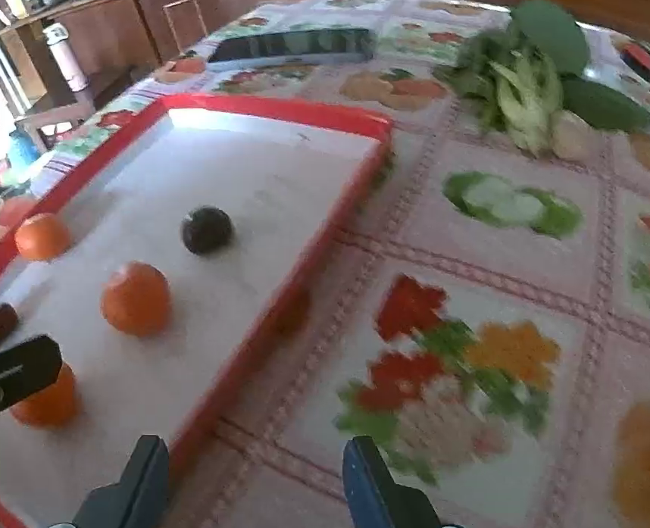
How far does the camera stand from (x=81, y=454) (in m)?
0.18

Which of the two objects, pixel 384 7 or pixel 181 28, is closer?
pixel 384 7

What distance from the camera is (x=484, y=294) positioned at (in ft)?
0.72

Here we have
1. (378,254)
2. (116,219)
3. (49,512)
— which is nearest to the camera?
(49,512)

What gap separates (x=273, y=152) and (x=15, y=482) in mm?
260

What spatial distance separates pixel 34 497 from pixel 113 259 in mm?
149

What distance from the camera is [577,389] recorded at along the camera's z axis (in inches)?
7.05

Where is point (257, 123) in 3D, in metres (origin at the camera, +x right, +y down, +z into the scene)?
(-0.047, -0.105, 0.334)

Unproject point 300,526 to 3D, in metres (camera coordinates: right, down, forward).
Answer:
(-0.007, 0.097, 0.154)

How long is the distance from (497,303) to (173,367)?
0.16 meters

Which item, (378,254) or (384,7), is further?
(384,7)

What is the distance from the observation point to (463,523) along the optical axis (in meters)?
0.15

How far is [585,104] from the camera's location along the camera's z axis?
32.2 centimetres

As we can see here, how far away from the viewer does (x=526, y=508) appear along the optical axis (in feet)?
0.49

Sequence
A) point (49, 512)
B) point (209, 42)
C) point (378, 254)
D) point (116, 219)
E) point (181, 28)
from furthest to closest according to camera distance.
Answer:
point (181, 28)
point (209, 42)
point (116, 219)
point (378, 254)
point (49, 512)

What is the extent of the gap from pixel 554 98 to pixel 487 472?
9.97 inches

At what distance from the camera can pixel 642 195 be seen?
25.9 centimetres

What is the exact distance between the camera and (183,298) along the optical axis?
23.5cm

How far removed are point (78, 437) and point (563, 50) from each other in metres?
0.45

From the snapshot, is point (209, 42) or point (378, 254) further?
point (209, 42)

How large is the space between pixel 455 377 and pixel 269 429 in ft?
0.27

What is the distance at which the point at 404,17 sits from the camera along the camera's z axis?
19.23 inches

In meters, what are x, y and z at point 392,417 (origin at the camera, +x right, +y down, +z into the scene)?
(0.029, 0.061, 0.182)
